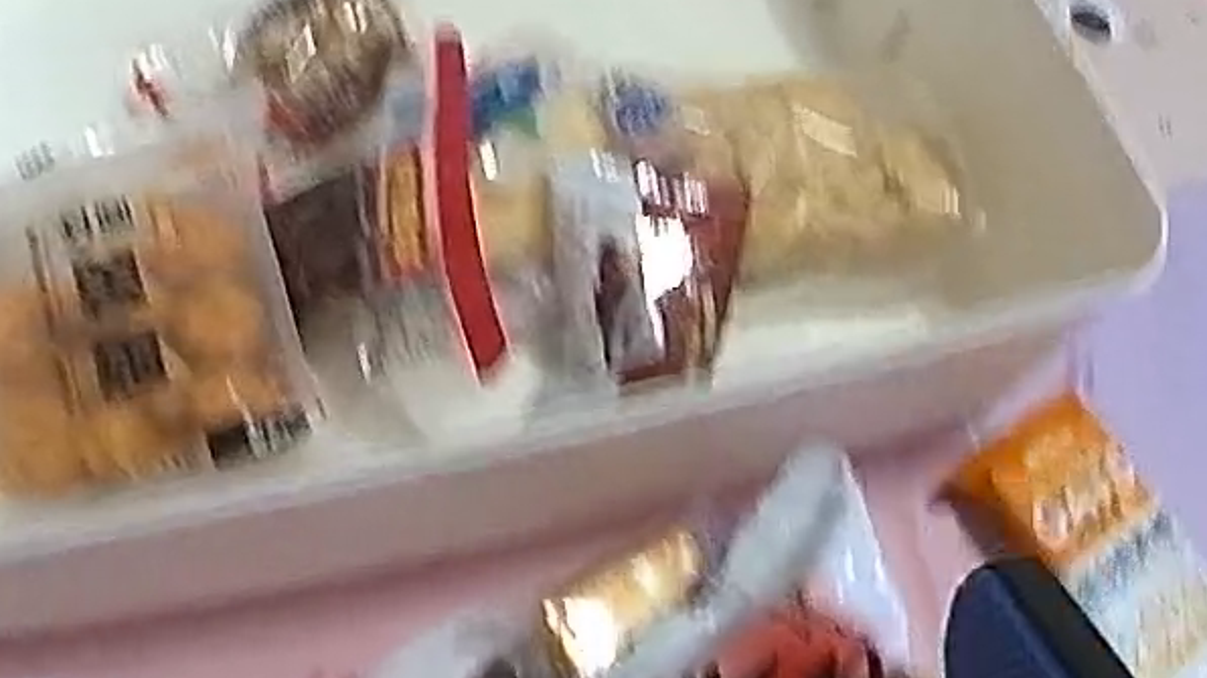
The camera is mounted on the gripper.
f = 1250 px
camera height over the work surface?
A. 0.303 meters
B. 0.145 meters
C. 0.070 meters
A.
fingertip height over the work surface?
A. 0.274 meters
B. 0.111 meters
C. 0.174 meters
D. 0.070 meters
C.
